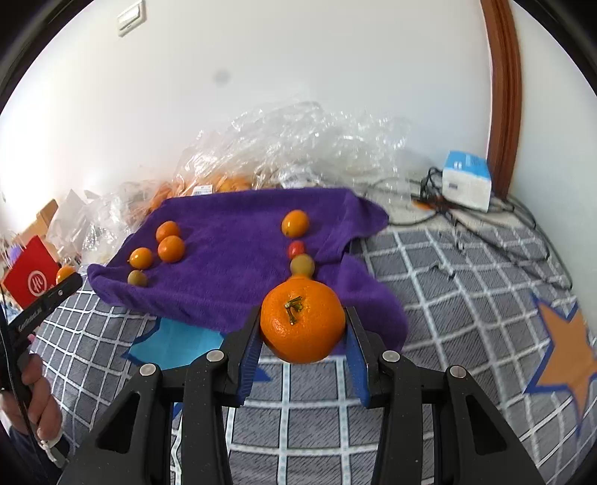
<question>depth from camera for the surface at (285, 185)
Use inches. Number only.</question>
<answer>14</answer>
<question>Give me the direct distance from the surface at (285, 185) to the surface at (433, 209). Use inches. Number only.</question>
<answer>9</answer>
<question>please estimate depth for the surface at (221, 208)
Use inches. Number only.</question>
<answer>14</answer>
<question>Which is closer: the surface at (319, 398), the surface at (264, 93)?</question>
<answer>surface at (319, 398)</answer>
